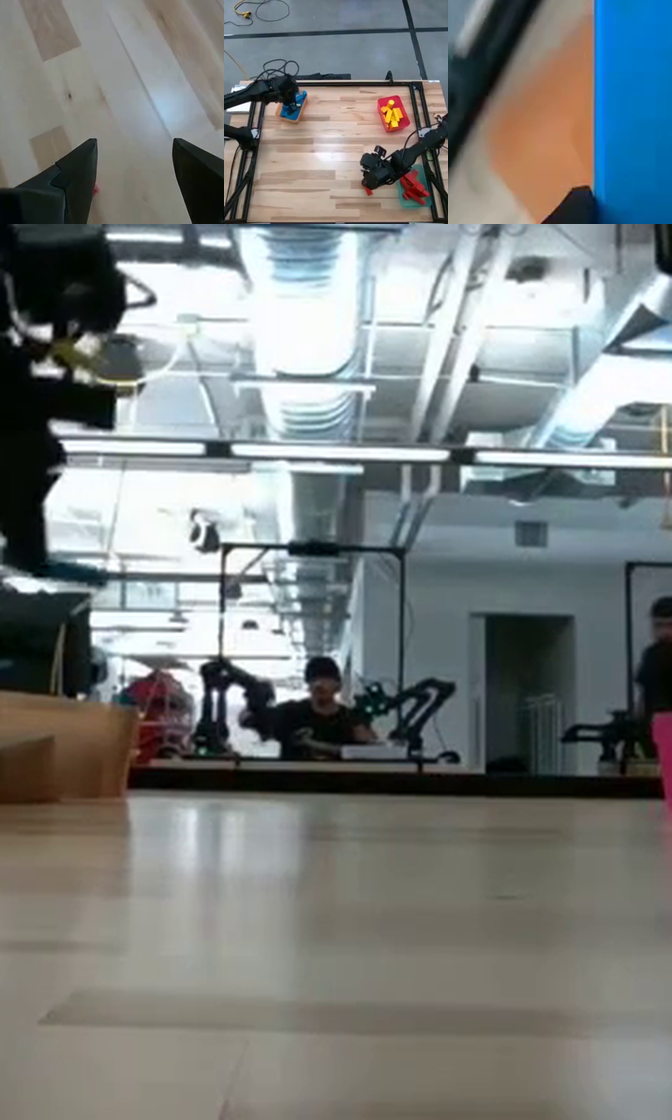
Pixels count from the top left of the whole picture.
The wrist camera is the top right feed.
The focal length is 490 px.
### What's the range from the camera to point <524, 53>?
about 30.7 centimeters

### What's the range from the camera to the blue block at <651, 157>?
about 9.3 centimeters

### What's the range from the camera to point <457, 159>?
about 32.1 centimeters

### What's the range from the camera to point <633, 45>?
about 9.8 centimeters

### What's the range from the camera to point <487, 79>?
about 31.0 centimeters

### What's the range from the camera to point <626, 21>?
about 9.9 centimeters

